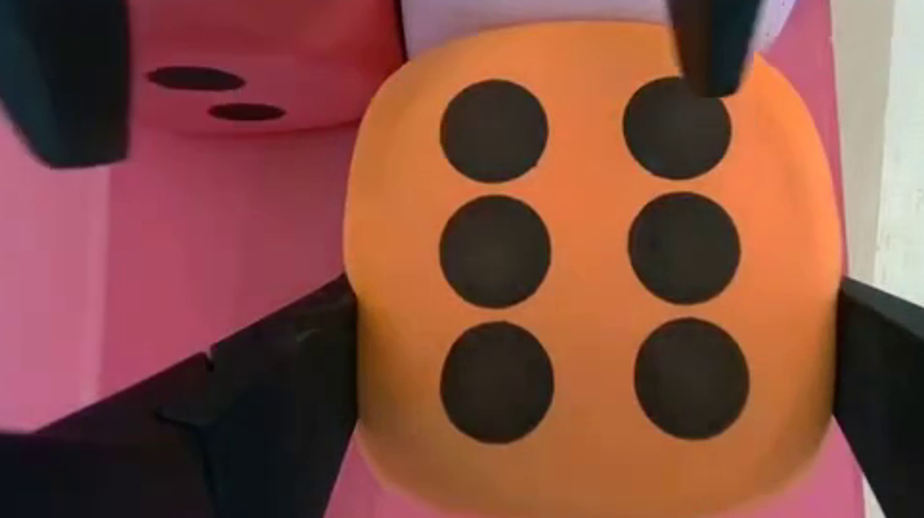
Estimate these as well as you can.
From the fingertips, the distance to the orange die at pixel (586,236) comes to 0.014 meters.
